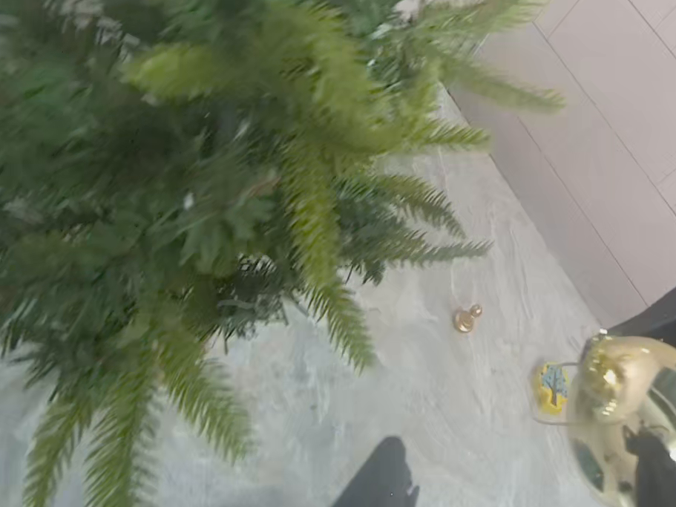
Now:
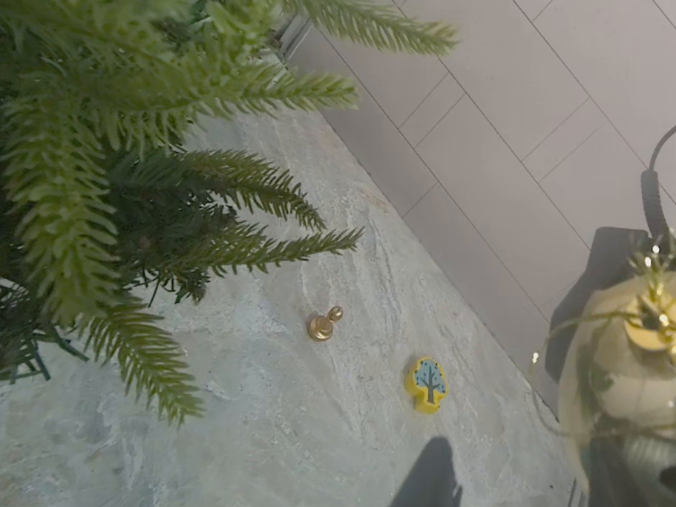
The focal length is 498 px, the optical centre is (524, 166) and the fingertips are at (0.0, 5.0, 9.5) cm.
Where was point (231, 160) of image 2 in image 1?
[404, 181]
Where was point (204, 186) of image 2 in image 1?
[385, 200]
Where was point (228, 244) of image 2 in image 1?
[399, 244]
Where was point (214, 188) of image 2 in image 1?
[391, 202]
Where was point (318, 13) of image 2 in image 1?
[467, 81]
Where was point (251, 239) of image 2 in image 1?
[414, 242]
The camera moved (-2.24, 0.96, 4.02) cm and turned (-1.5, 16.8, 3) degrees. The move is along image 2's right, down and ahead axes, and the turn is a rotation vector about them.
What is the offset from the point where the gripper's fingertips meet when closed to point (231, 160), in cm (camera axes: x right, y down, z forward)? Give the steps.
Same point in image 1: (404, 181)
Lens distortion: small, but non-square pixels can throw off triangulation
Estimated depth ≈ 21.7 cm
Right of the camera = (x - centre x) × depth / focal length = (231 - 524) × 21.7 / 498 = -12.8 cm
Down from the camera = (y - centre y) × depth / focal length = (160 - 166) × 21.7 / 498 = -0.3 cm
From the fingertips = (right, down, depth) - fingertips = (-12.8, -0.3, 21.7) - (0.0, 5.0, 9.5) = (-12.8, -5.3, 12.2) cm
Between the fingers? no
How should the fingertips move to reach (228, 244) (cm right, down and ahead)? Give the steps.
Same point in image 1: (399, 244)
Lens distortion: small
With the camera's turn undone = (399, 244) rotated by (1.5, -16.8, -3) degrees = (232, 251)
Shift in y = 251 - 244 = 7 px, too small to triangulate
Estimated depth ≈ 19.8 cm
Right of the camera ≈ -11.7 cm
Down from the camera ≈ 2.9 cm
From the fingertips = (right, down, depth) - fingertips = (-11.7, 2.9, 19.8) - (0.0, 5.0, 9.5) = (-11.7, -2.1, 10.3) cm
Between the fingers? no
